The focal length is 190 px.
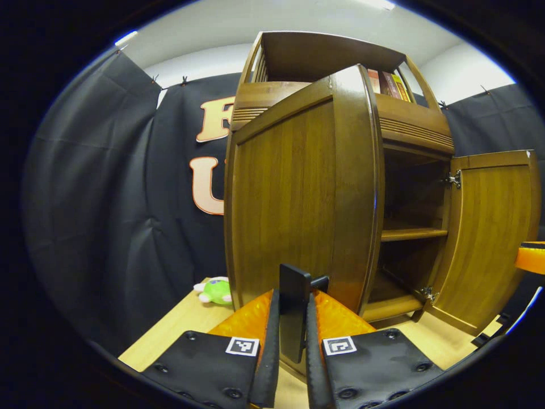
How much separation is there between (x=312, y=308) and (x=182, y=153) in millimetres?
1070

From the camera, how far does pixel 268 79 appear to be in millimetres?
730

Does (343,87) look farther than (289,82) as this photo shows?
No

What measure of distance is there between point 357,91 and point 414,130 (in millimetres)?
313

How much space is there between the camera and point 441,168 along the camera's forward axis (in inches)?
13.50

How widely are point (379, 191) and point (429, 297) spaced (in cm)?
55.1

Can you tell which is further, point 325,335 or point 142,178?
point 142,178

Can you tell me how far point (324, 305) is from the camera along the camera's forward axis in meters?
0.113

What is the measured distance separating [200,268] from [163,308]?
404 mm

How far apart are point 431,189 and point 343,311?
1.831 ft

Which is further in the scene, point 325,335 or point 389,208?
point 389,208

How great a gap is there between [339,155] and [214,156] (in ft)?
2.796

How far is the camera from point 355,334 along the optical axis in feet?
0.228

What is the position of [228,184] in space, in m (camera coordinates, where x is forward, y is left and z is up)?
(0.362, 0.090, 0.045)

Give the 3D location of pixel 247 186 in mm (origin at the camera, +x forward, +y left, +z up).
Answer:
(323, 46, 38)

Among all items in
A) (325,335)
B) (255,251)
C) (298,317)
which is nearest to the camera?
(325,335)

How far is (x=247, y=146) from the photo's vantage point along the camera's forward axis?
0.326 meters

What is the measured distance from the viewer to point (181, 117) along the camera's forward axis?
0.920 metres

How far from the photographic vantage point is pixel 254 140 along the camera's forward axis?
0.998ft

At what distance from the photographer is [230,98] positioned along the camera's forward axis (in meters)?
0.881

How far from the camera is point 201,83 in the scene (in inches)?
35.84

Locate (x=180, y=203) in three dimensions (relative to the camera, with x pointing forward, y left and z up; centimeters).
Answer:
(95.3, 53.3, 1.1)

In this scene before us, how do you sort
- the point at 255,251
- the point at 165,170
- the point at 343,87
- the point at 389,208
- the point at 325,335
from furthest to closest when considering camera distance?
the point at 165,170, the point at 389,208, the point at 255,251, the point at 343,87, the point at 325,335
